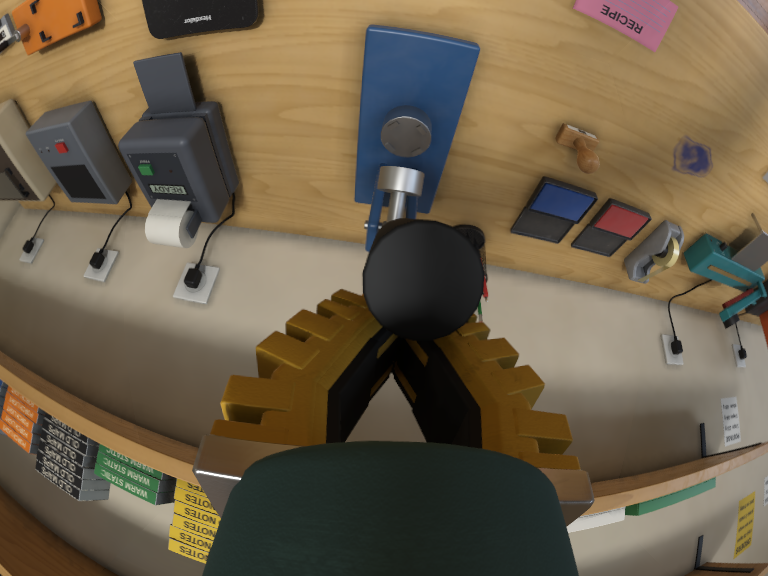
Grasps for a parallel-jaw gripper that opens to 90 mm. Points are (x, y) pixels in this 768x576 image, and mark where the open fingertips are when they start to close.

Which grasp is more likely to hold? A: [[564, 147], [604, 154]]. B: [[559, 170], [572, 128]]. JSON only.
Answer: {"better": "A", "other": "misses"}

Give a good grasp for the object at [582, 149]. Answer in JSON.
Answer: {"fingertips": [[570, 156], [597, 150]]}

